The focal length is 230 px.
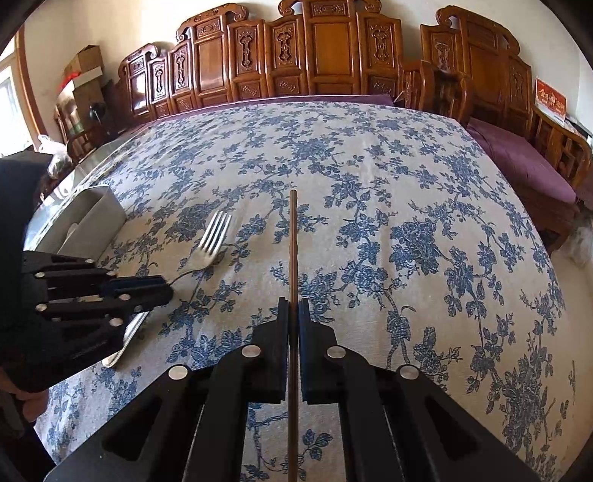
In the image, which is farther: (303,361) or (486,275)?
(486,275)

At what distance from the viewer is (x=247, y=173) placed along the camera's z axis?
0.295 meters

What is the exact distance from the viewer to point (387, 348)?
133 mm

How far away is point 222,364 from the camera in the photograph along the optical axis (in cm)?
6.9

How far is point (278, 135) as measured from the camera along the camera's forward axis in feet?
1.240

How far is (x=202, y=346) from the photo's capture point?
0.146 meters

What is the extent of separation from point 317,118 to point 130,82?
6.082 feet

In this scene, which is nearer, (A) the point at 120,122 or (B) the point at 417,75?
(B) the point at 417,75

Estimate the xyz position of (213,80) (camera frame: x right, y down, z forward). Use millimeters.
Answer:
(-494, -970, 1101)

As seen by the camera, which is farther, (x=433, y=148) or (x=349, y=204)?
(x=433, y=148)

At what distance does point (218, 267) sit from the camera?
0.194 m

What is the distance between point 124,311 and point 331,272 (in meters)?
0.152

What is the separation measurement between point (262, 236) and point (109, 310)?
0.145 m

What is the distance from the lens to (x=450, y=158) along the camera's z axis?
29.2cm

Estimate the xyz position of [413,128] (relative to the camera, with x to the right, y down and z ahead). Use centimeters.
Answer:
(22.8, -21.9, 37.5)

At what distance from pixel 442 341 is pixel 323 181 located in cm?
20.6

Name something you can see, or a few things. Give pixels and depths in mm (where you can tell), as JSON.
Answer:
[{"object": "fork", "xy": [213, 243], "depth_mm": 214}, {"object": "brown wooden chopstick", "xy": [293, 239]}, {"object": "purple cushioned bench", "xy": [522, 159]}]

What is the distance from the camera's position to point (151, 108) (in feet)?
4.202
